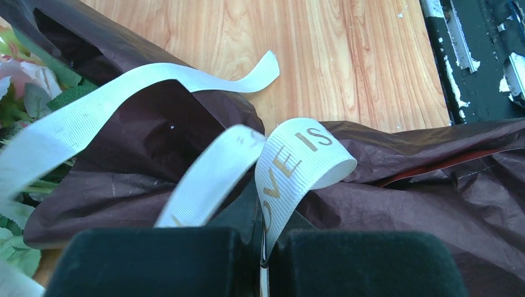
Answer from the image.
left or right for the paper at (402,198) Right
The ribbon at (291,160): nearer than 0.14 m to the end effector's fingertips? Yes
